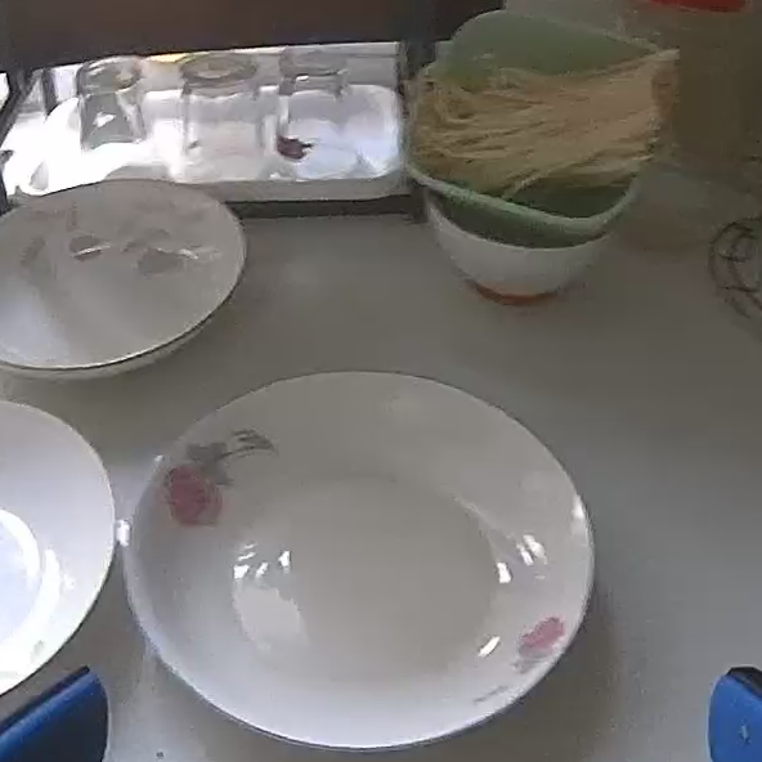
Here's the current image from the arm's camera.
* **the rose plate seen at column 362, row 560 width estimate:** 20.3 cm
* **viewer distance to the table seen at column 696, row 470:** 49.7 cm
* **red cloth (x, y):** no red cloth in this image
